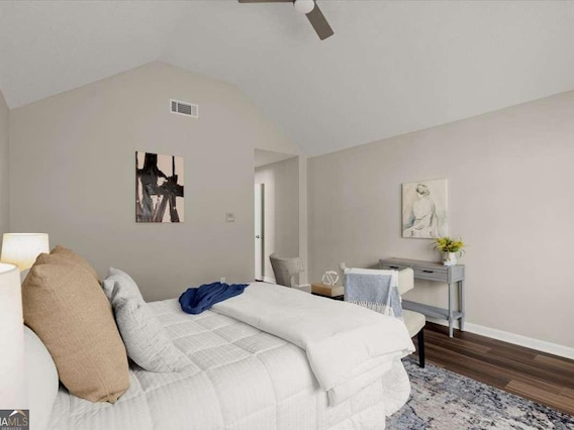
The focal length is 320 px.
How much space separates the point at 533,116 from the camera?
3111 mm

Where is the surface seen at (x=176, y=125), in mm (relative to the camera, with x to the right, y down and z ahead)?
(-1418, -1146, 4120)

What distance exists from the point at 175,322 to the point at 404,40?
10.4ft

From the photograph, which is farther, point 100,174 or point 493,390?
point 100,174

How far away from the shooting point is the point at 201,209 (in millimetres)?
4277

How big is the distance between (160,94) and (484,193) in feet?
12.9

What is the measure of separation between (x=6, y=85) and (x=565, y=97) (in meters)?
4.87

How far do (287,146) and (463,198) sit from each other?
9.09 ft

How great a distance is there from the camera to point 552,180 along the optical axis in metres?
2.99

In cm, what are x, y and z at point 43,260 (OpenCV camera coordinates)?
(-98, 19, 130)

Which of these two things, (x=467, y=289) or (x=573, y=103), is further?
(x=467, y=289)

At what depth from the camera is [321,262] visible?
5356mm

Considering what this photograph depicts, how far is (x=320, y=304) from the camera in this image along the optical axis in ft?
7.00

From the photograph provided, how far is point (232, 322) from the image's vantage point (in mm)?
1936

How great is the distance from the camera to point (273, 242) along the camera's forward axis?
6.16 metres

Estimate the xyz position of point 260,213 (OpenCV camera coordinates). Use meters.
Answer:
(-0.55, -0.03, 6.58)

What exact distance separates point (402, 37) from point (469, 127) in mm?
1256

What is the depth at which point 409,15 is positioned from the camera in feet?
9.42

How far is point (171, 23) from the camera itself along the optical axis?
3.23 meters

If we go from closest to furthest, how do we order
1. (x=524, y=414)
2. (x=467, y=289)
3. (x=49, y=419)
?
(x=49, y=419), (x=524, y=414), (x=467, y=289)

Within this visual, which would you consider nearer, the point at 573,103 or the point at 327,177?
the point at 573,103

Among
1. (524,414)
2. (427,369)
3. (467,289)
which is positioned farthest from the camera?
(467,289)

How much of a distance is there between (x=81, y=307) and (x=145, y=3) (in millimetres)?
2518
